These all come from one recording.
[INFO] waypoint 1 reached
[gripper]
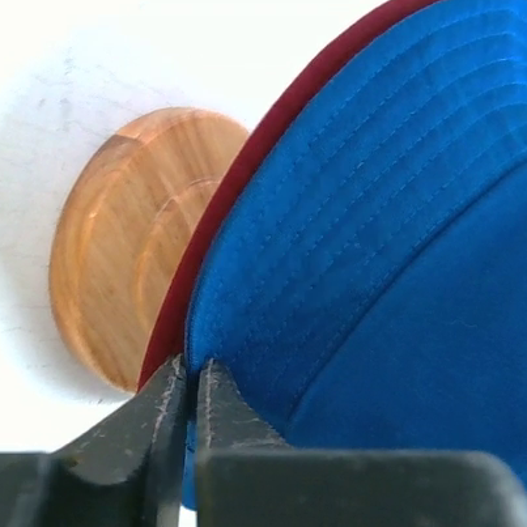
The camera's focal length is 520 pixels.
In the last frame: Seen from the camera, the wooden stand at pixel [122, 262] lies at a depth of 23.4 centimeters.
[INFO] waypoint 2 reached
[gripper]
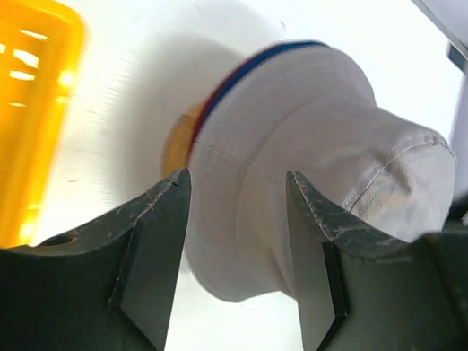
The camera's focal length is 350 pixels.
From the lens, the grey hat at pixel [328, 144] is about 23.2 centimeters away.
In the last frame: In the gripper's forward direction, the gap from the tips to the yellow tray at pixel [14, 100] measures 12.1 centimeters.
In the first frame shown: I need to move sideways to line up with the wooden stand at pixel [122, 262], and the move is 3.7 centimeters left.
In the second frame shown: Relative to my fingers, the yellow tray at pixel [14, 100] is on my left.
